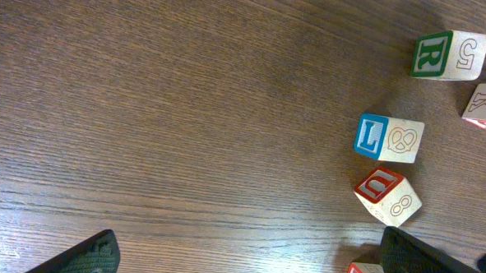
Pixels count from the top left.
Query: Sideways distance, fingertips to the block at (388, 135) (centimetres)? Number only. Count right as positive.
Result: 9.3
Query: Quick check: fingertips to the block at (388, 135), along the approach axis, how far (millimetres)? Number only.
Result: 95
